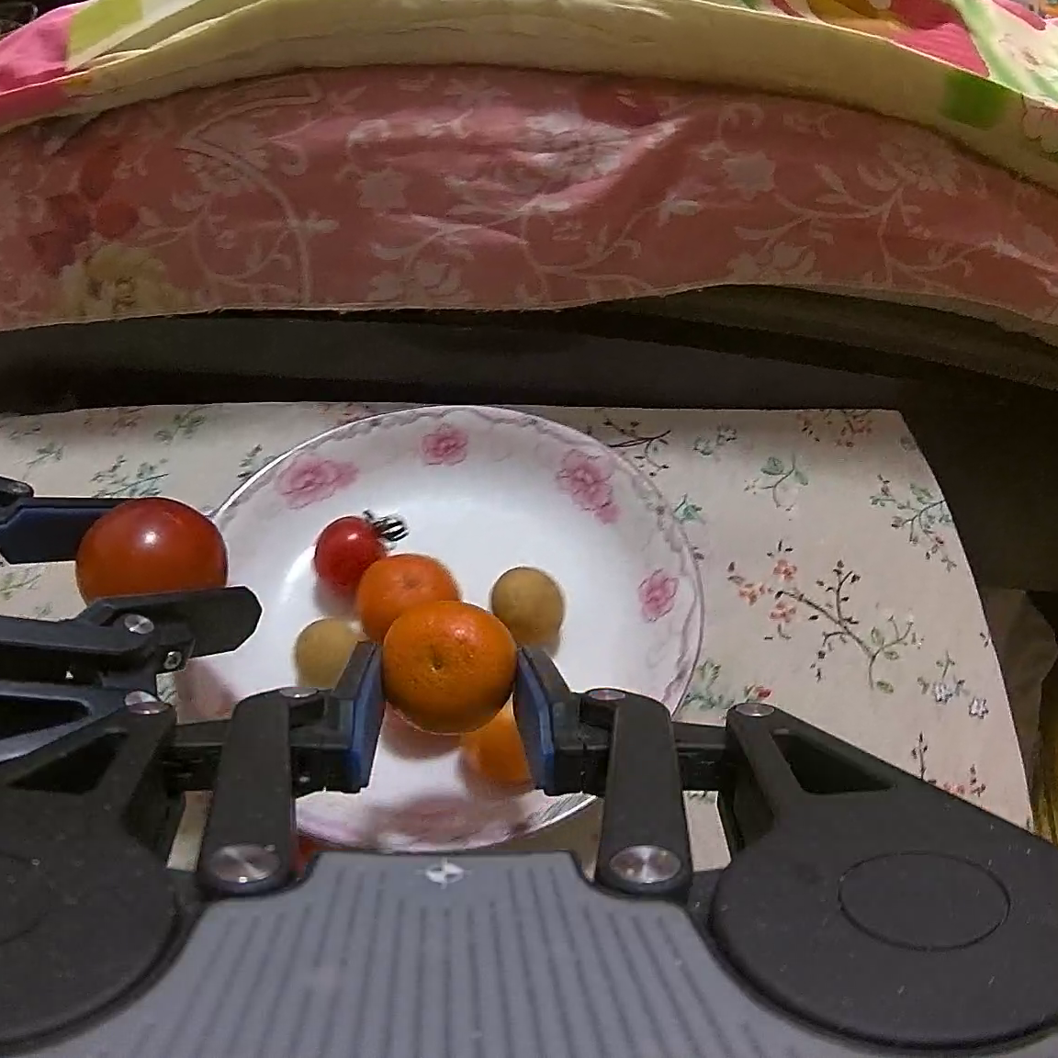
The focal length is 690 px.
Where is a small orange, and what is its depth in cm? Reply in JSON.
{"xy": [448, 661], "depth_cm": 13.6}
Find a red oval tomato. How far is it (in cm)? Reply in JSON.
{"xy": [346, 545], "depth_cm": 24.8}
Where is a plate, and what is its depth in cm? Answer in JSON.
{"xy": [489, 488], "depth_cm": 28.3}
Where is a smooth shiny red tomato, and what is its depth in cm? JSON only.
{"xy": [148, 545], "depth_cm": 16.5}
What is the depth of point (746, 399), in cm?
30.6
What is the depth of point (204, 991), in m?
0.04
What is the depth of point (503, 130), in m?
0.26
